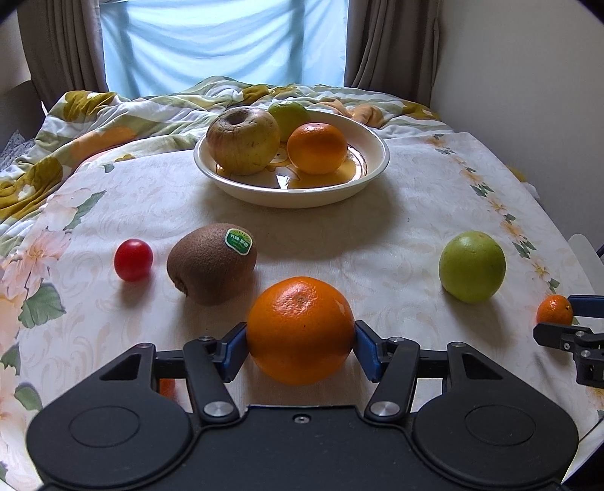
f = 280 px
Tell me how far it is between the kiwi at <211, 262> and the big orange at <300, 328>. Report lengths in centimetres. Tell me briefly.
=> Somewhere around 7.1 cm.
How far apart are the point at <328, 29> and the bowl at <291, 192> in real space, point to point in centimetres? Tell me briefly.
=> roughly 143.3 cm
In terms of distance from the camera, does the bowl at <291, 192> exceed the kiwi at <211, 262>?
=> yes
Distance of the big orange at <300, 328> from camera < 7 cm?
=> no
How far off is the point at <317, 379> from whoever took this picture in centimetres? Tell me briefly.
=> It's about 12.2 cm away.
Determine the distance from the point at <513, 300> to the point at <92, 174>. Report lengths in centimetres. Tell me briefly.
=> 49.9 cm or so.
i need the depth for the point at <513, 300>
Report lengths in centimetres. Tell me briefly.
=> Looks like 18.6 cm.
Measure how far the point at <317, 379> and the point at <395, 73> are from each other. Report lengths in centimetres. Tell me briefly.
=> Straight line: 148.7 cm.
